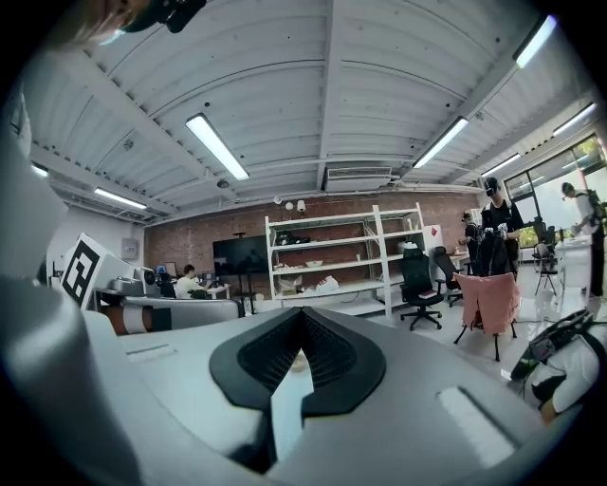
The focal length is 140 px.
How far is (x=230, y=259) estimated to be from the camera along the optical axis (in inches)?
101.82

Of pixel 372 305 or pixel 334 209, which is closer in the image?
pixel 372 305

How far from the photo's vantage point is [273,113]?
133.7cm

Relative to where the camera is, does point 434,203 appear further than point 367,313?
Yes

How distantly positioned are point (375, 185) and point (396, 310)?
253.2cm

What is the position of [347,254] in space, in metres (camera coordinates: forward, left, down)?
(2.902, -0.914, 0.363)

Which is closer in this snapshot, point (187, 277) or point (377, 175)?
point (187, 277)

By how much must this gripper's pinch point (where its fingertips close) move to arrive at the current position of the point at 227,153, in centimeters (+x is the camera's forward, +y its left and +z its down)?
(131.2, 89.3, -104.1)

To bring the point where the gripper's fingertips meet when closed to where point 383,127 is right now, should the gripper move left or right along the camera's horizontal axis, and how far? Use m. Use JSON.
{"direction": "right", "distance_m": 1.149}

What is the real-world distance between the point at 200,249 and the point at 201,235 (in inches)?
13.07

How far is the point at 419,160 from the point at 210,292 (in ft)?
13.723

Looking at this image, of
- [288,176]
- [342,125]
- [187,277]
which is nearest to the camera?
[342,125]

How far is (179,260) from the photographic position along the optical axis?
3.057m

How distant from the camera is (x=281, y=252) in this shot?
9.721ft

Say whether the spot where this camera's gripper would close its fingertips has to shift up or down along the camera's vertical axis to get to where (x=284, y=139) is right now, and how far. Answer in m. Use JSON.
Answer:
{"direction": "up", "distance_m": 1.447}

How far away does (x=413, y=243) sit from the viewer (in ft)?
7.778

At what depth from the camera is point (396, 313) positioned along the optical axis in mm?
2086

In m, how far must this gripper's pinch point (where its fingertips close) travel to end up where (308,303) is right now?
2.992

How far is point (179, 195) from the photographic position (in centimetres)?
266.6

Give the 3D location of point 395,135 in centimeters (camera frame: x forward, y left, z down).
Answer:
(170.8, -142.8, -158.6)

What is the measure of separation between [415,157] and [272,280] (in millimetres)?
3545

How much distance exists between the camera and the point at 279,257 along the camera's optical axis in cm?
294.7

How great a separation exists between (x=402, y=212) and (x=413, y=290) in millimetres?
1460

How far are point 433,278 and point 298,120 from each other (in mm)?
3526

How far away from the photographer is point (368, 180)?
257.0cm

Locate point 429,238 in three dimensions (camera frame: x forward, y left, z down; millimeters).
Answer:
(2291, -2472, 25)

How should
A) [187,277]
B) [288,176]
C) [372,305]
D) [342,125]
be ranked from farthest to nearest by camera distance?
[288,176], [372,305], [187,277], [342,125]
